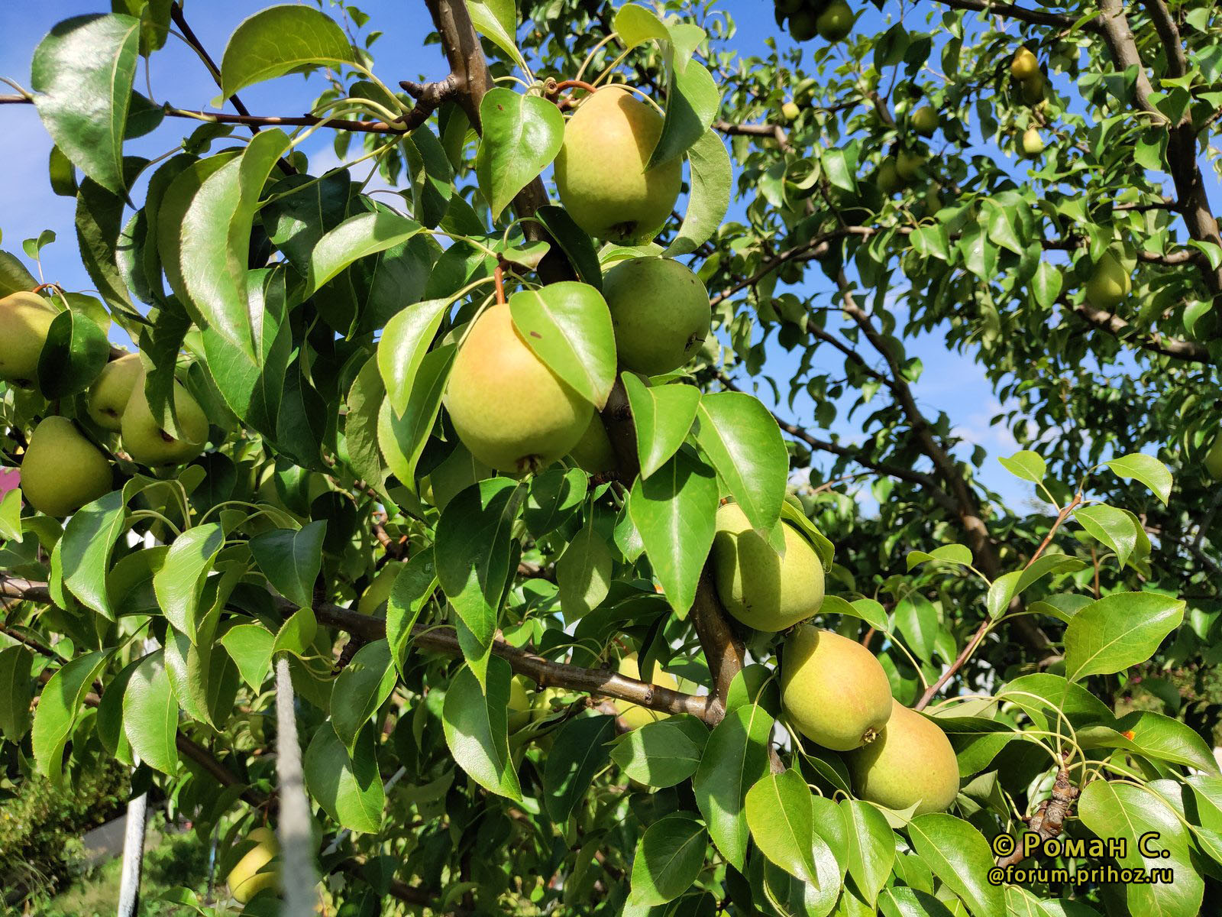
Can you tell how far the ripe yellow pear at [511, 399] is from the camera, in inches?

Roughly 20.0 in.

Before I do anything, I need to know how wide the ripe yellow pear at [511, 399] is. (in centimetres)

Roughly 7.0 cm.

